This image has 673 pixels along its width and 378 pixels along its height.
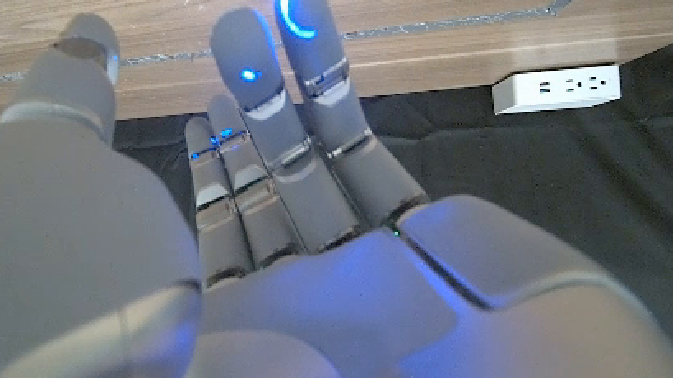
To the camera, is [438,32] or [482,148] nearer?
[438,32]

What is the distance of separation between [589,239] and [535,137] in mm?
156

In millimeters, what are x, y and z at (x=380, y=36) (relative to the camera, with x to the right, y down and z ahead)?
(42, -144, 384)

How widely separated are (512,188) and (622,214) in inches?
5.71

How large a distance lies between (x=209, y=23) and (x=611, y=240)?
62.6 cm

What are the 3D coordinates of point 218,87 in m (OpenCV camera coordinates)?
(-0.166, -0.130, 0.487)

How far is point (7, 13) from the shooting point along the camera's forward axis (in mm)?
242

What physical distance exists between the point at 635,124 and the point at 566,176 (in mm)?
110

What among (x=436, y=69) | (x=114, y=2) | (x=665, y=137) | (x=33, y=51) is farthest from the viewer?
(x=665, y=137)

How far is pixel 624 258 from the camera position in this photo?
2.018ft

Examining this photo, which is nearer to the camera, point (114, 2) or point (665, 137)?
point (114, 2)

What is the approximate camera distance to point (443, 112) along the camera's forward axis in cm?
63.4

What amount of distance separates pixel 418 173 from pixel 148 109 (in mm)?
450

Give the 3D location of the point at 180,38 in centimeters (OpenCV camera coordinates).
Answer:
(-15.0, -13.2, 32.6)

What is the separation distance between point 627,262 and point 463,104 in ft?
1.005

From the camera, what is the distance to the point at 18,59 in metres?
0.322

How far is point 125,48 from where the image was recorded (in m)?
0.328

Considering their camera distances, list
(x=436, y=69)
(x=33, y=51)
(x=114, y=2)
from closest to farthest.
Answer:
(x=114, y=2) → (x=33, y=51) → (x=436, y=69)

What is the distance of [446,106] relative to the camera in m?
0.634

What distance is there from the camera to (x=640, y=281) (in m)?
0.612

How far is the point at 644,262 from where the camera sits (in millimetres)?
613

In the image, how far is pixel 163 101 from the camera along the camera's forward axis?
51.5 cm

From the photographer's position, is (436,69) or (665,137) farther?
(665,137)
